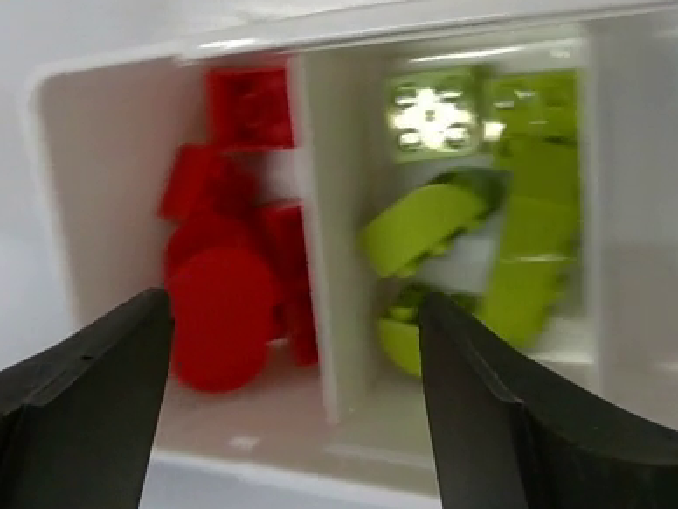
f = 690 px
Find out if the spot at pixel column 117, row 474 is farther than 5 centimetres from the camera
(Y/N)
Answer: Y
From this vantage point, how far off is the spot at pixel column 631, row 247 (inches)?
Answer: 9.7 inches
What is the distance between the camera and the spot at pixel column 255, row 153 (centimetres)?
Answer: 29.5 centimetres
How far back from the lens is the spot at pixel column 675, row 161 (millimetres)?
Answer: 232 millimetres
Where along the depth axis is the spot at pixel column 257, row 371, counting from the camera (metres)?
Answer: 0.269 metres
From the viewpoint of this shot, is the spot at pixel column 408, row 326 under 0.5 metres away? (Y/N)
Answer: Y
